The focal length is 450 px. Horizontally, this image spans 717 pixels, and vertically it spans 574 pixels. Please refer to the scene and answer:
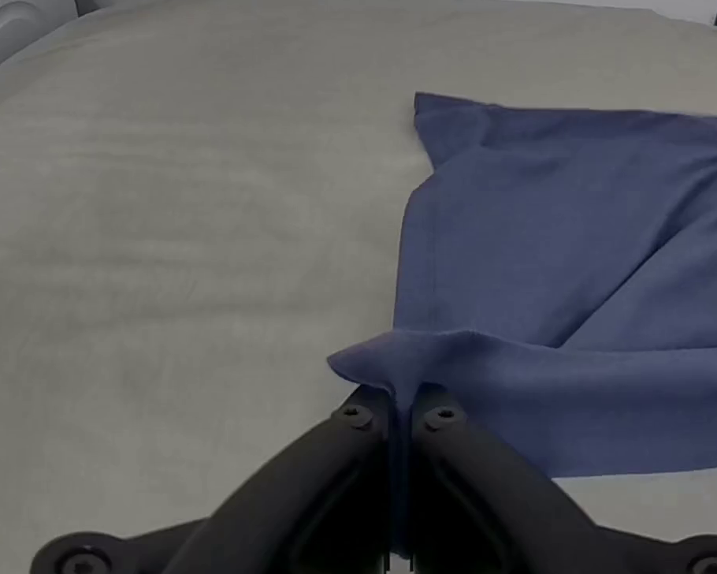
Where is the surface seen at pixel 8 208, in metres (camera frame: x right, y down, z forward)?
(-0.343, -0.055, 0.348)

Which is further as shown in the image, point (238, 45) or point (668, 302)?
point (238, 45)

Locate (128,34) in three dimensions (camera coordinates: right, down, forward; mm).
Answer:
(-452, -448, 680)

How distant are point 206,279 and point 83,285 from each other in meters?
0.10

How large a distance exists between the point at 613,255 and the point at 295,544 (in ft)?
0.87

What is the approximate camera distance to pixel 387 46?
55.6cm

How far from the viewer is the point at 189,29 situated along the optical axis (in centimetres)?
66.7

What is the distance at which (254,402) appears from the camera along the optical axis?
233 mm

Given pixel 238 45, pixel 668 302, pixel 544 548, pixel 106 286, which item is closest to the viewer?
pixel 544 548

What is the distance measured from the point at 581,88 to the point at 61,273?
56.8 centimetres

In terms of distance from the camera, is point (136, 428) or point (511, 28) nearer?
point (136, 428)

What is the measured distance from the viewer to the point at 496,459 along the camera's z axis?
8.0cm

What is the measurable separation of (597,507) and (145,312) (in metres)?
0.28

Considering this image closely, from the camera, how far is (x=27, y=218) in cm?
33.8

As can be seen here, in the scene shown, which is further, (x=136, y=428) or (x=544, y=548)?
(x=136, y=428)

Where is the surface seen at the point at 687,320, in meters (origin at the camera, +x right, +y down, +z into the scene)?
(0.190, 0.029, 0.216)

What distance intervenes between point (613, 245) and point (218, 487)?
27.1 cm

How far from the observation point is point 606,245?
10.32 inches

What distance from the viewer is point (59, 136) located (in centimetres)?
43.1

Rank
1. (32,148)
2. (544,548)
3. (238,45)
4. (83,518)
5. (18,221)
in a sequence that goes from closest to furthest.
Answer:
(544,548) < (83,518) < (18,221) < (32,148) < (238,45)

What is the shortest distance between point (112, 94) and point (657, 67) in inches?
31.08

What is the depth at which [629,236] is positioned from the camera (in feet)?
0.86

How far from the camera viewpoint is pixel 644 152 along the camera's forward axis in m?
0.32
